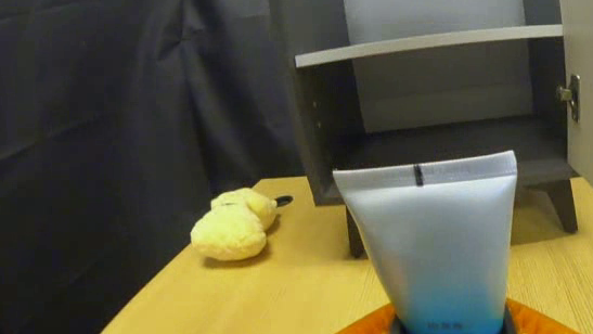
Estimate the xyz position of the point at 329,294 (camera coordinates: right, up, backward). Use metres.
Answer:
(0.029, -0.185, -0.436)

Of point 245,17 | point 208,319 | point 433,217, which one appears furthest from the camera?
point 245,17

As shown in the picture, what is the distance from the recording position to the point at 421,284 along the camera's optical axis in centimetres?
9.7

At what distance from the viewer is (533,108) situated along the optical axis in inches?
19.76

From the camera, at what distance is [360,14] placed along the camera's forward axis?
2.006ft

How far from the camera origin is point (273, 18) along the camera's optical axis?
15.13 inches

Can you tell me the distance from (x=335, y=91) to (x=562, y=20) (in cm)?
33.5

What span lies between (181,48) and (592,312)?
1.20 meters

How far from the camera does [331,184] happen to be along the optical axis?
46.4 centimetres

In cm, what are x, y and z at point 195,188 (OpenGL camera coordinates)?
(-33.2, -7.6, -111.1)

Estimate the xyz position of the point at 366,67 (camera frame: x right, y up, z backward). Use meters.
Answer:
(0.116, 0.200, -0.601)

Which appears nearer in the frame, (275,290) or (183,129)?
(275,290)

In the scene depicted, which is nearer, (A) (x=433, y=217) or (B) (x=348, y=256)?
(A) (x=433, y=217)

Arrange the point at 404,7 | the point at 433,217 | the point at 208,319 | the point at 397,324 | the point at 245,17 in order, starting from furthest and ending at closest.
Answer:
the point at 245,17, the point at 404,7, the point at 208,319, the point at 397,324, the point at 433,217

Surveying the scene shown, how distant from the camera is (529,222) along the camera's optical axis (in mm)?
423

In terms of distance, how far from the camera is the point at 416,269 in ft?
0.31

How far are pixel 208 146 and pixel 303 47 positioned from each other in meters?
0.74

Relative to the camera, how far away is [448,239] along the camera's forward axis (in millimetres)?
88

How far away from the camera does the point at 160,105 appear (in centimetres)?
101.0

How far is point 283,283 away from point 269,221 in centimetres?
17.4

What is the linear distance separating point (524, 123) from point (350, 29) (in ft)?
1.25

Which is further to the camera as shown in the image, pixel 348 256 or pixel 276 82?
pixel 276 82

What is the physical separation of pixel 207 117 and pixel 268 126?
0.21 meters
